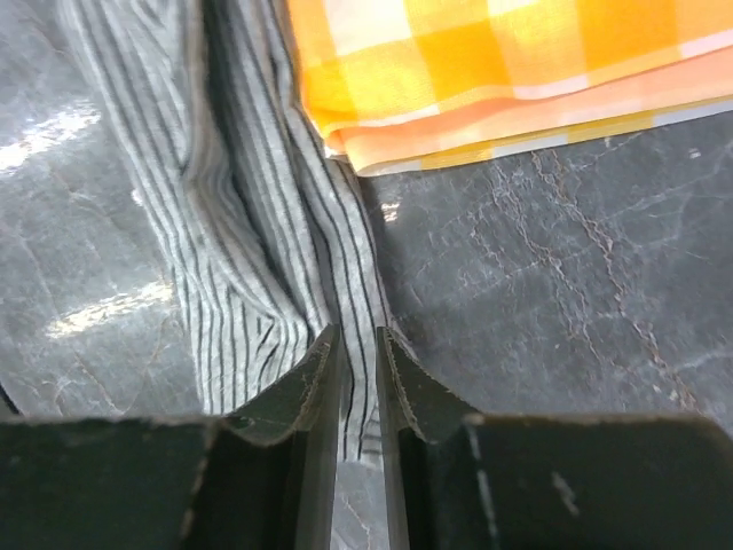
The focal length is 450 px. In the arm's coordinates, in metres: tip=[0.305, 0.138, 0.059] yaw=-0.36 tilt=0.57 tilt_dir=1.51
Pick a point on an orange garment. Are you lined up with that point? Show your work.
Orange garment: at (418, 83)
Spot straight below the gripper: (372, 306)
Gap right in the picture ≈ 0.016 m
Gap up in the picture ≈ 0.081 m
Picture right, in the arm's axes = (cos(yaw), sin(yaw)) = (cos(-0.36), sin(-0.36)) = (0.936, -0.352)
Picture up, in the arm's axes = (-sin(yaw), cos(yaw)) = (0.352, 0.936)
Move = gap right · picture right + gap up · picture up = 0.016 · (0.936, -0.352) + 0.081 · (0.352, 0.936) = (0.043, 0.070) m
Goal = tip + move = (0.305, 0.138) + (0.043, 0.070) = (0.348, 0.208) m
Distance to move = √(0.043² + 0.070²) = 0.082 m
Lined up (within 0.02 m)? 0.082 ≥ 0.02, so no
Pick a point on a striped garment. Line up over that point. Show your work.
Striped garment: at (258, 220)
Spot straight below the gripper: (372, 306)
Gap right in the picture ≈ -0.042 m
Gap up in the picture ≈ 0.034 m
Picture right, in the arm's axes = (cos(yaw), sin(yaw)) = (cos(-0.36), sin(-0.36)) = (0.936, -0.352)
Picture up, in the arm's axes = (-sin(yaw), cos(yaw)) = (0.352, 0.936)
Move = gap right · picture right + gap up · picture up = -0.042 · (0.936, -0.352) + 0.034 · (0.352, 0.936) = (-0.027, 0.047) m
Goal = tip + move = (0.305, 0.138) + (-0.027, 0.047) = (0.278, 0.185) m
Distance to move = √((-0.027)² + 0.047²) = 0.054 m
Lined up before the move (within 0.02 m)? 0.054 ≥ 0.02, so no
